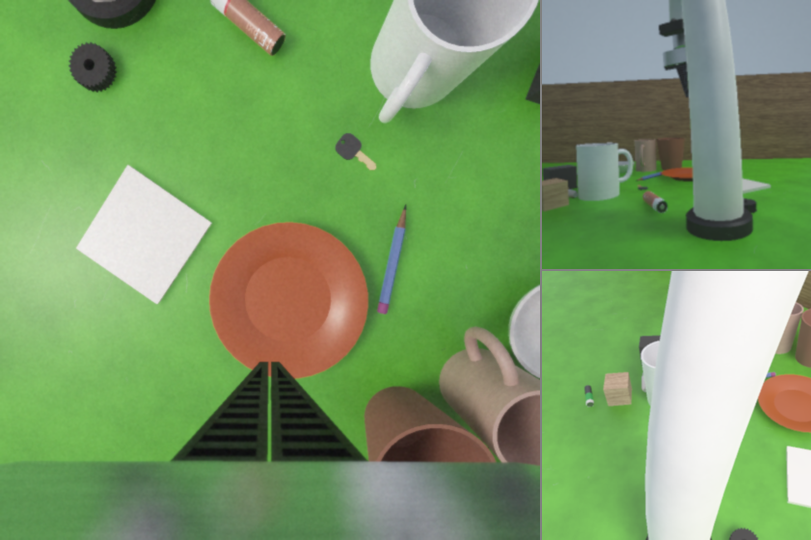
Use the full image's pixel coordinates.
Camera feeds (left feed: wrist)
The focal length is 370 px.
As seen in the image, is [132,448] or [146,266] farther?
[132,448]

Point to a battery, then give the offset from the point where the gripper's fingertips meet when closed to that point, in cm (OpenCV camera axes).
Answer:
[252, 23], offset (-1.5, -25.6, 16.8)

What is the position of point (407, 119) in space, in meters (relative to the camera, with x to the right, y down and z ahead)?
(0.126, -0.137, 0.338)

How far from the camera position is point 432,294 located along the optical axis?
352 mm

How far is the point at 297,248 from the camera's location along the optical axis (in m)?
0.35

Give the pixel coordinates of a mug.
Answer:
[493, 395]

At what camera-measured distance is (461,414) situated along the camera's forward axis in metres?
0.32

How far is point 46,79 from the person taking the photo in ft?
1.16

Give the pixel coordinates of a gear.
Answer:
(87, 62)

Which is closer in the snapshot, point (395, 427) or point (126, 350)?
point (395, 427)

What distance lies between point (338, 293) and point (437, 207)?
0.12 metres

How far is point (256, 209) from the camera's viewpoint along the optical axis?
0.35 meters

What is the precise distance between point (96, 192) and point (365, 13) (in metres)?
0.30

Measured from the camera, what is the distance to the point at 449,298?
1.153 feet

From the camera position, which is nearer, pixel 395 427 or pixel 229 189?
pixel 395 427

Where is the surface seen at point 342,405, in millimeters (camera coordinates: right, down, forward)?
(72, 135, 368)

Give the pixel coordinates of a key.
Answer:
[353, 149]

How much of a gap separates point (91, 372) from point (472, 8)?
472 mm

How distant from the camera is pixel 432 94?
12.00 inches

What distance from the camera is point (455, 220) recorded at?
13.55 inches

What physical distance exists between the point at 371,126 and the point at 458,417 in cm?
29.3

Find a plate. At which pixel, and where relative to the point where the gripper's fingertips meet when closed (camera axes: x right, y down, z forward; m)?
(288, 299), offset (0.018, -0.015, 0.206)

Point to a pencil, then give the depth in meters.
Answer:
(393, 264), 0.343 meters
